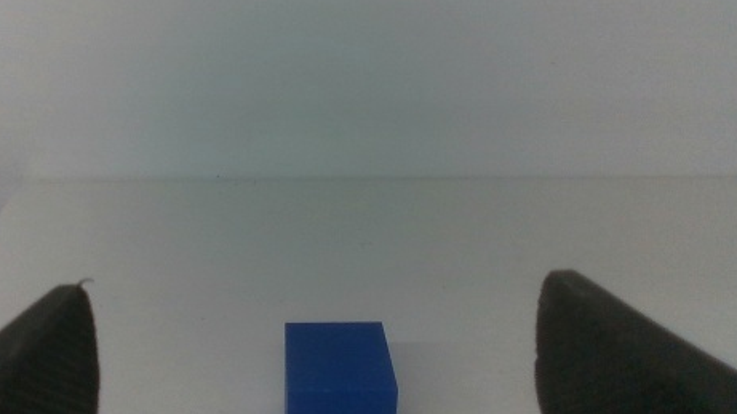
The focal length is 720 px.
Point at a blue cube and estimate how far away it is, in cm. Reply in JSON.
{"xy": [339, 374], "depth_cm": 33.4}
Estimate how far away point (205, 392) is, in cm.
39.7
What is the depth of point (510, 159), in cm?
64.8
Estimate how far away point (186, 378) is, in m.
0.41
